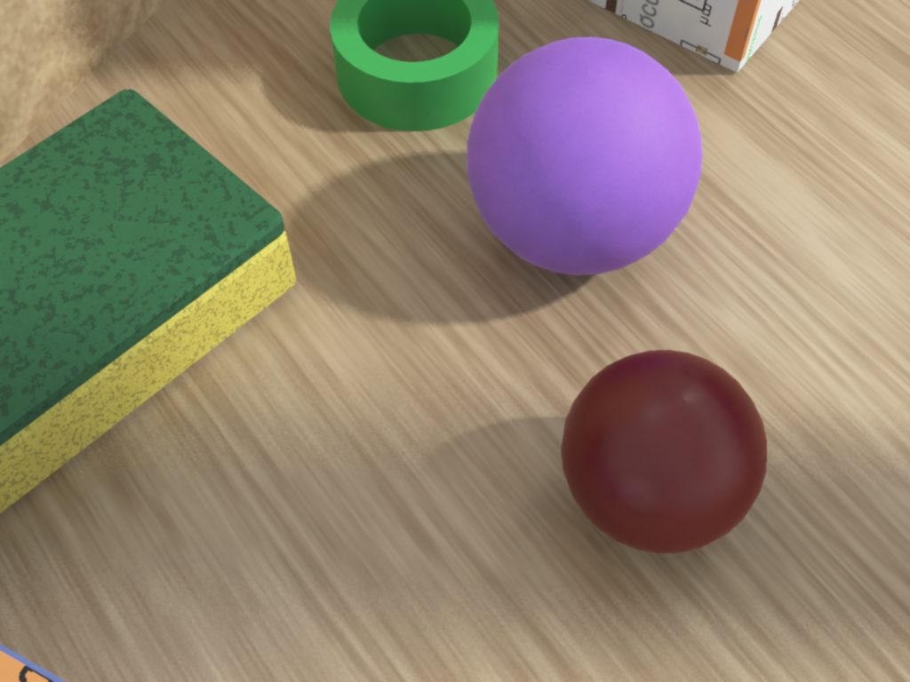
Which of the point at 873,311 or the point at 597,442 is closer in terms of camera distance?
the point at 597,442

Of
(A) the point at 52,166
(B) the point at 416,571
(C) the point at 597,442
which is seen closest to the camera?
(C) the point at 597,442

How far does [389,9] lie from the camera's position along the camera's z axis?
31.7 centimetres

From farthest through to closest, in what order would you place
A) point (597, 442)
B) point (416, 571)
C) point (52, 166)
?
point (52, 166), point (416, 571), point (597, 442)

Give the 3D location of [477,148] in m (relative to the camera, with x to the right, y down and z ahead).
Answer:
(0.005, -0.045, 0.252)

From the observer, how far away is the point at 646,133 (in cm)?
23.8

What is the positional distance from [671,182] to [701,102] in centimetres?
7.9

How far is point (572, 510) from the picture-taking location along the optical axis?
0.246 m

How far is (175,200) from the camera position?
0.846 feet

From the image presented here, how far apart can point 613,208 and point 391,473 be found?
79mm

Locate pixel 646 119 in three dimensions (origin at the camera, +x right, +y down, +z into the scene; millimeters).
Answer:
(42, -49, 238)

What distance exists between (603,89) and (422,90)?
71 mm

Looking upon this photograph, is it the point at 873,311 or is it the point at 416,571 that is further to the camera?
the point at 873,311

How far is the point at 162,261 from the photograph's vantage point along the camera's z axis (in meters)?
0.248

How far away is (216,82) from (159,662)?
170mm

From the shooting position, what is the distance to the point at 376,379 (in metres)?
0.264

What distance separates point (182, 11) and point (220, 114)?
4.6 centimetres

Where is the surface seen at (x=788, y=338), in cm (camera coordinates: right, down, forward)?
(8.3, -0.1, 26.9)

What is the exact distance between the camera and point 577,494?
8.83 inches

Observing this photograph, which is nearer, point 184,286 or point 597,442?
point 597,442

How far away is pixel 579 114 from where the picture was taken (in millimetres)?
236

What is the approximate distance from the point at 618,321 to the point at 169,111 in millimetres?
143

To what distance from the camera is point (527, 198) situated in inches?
9.57
